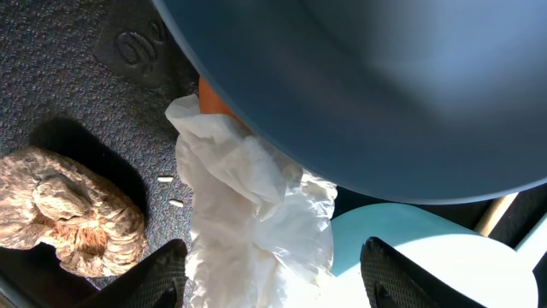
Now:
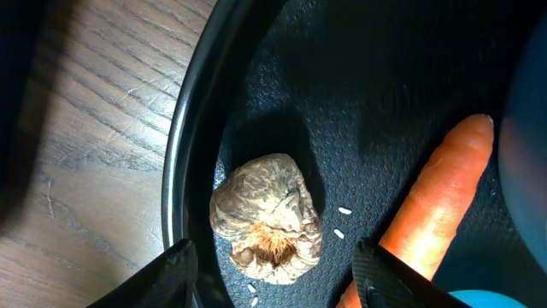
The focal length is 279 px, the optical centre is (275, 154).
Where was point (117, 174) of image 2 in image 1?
out of view
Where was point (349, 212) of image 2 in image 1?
[171, 178]
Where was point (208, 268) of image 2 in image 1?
[71, 282]
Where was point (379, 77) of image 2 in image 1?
[104, 36]
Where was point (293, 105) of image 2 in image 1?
[42, 97]
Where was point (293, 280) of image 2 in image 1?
[126, 264]
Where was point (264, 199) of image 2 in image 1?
[12, 197]
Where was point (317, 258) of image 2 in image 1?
[132, 235]
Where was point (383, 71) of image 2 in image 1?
[104, 28]
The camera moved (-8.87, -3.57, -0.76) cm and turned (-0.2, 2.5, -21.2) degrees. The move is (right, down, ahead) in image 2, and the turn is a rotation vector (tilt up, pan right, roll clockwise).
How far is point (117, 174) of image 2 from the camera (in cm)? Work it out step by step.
Match in image 1: out of view, so can't triangulate
Estimated depth ≈ 12.3 cm
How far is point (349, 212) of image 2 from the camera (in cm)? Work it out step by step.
Match in image 1: (171, 178)
Lens distortion: small
Without the rotation = (171, 178) rotated by (0.2, -2.5, 21.2) degrees = (156, 135)
Disparity in x = 156 - 349 = -193 px
Pixels from centre = 156 - 275 = -119 px
Depth = (focal length * move right - pixels from centre * move ahead) / disparity = (279 * (-8.87) - (-119) * (-0.76)) / (-193) = (-2474.73 - 90.44) / (-193) = -2565.17 / (-193) = 13.3 cm
